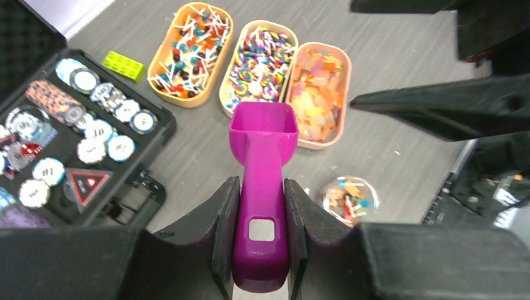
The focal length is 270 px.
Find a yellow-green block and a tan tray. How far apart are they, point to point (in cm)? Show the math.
Yellow-green block: pixel (118, 62), depth ≈ 46.9 cm
Tan tray: pixel (162, 57), depth ≈ 47.1 cm
Difference across the image ≈ 7.8 cm
Depth difference = 47.1 - 46.9 = 0.2 cm
Distance = √(difference across the image² + depth difference²) = √(7.8² + 0.2²) = 7.8 cm
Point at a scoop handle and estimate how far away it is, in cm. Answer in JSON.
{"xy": [260, 259], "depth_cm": 10.1}
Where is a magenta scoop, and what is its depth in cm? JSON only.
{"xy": [265, 151], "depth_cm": 16.9}
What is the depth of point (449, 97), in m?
0.144
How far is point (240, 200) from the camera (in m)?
0.127
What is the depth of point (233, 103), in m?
0.472
